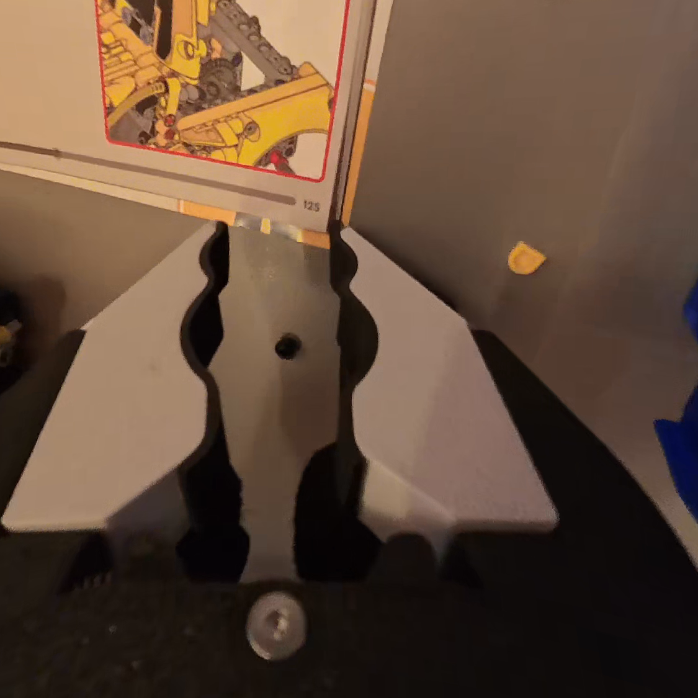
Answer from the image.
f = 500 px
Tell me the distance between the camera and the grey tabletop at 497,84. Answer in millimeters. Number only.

122

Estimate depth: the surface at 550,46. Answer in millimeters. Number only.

116

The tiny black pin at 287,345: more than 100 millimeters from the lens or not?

yes

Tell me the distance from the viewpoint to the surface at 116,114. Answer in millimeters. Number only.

140

